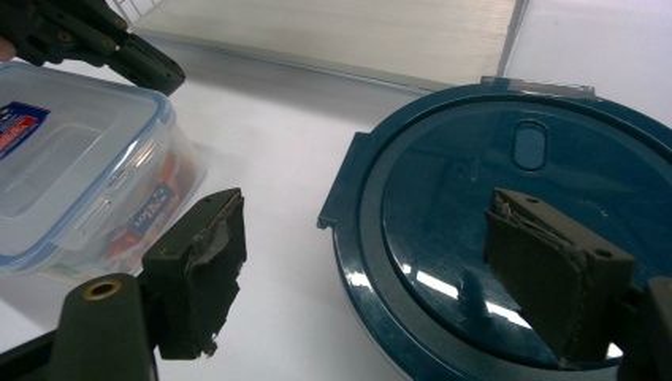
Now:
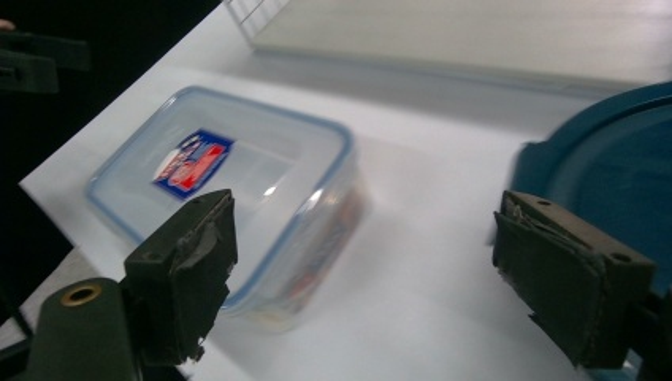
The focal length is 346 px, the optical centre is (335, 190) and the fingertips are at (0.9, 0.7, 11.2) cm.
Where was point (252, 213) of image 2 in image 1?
[57, 176]
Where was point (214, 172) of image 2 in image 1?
[22, 141]
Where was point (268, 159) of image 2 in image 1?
[78, 130]
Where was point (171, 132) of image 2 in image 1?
out of view
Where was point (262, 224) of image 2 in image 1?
[66, 185]
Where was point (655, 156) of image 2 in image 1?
[450, 147]
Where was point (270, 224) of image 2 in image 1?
[74, 185]
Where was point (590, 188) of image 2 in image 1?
[399, 173]
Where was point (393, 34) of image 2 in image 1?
[273, 28]
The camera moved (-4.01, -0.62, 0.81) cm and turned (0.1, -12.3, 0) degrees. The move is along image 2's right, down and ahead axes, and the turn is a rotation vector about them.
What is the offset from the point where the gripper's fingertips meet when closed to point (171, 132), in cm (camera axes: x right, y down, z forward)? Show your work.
Same point in image 1: out of view, so can't triangulate
Depth by eye: about 25.8 cm
Right of the camera = (x - centre x) * depth / focal length = (171 - 335) * 25.8 / 346 = -12.2 cm
Down from the camera = (y - centre y) * depth / focal length = (132 - 190) * 25.8 / 346 = -4.3 cm
From the fingertips = (right, down, depth) - fingertips = (-12.2, -4.3, 25.8) - (0.9, 0.7, 11.2) = (-13.1, -5.0, 14.6) cm
Between the fingers? no
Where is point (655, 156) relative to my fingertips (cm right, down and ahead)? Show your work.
Same point in image 1: (450, 147)
Lens distortion: small
Without the rotation = (450, 147) rotated by (-0.1, 12.3, 0) degrees = (540, 143)
Parallax in x = 540 - 655 = -115 px
Pixels from centre = 540 - 335 = 205 px
Depth = (focal length * move right - pixels from centre * move ahead) / parallax = (346 * (-4.01) - 205 * 0.81) / (-115) = (-1387.46 - 166.05) / (-115) = -1553.51 / (-115) = 13.5 cm
Right of the camera = (x - centre x) * depth / focal length = (655 - 335) * 13.5 / 346 = 12.5 cm
Down from the camera = (y - centre y) * depth / focal length = (156 - 190) * 13.5 / 346 = -1.3 cm
From the fingertips = (right, down, depth) - fingertips = (12.5, -1.3, 13.5) - (0.9, 0.7, 11.2) = (11.6, -2.0, 2.3) cm
Between the fingers? no
